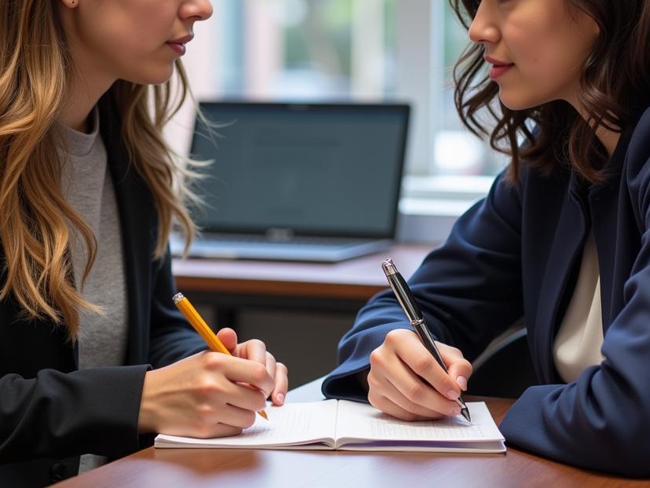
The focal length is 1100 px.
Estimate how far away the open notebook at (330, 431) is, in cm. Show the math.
Opposite edges: (158, 436), (504, 442)
True span ≈ 34.9 cm
Apparent span = sqrt((504 - 158)^2 + (442 - 436)^2) = 346 px
Distance = focal length * true span / apparent span = 1100 * 34.9 / 346 = 111.0 cm
